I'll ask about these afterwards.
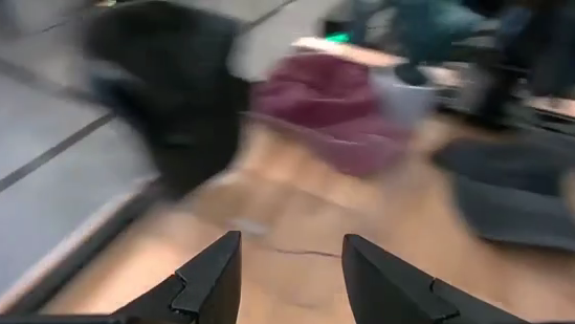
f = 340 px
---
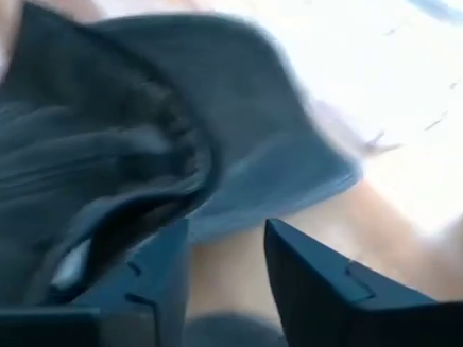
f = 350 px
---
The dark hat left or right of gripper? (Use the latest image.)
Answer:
Left.
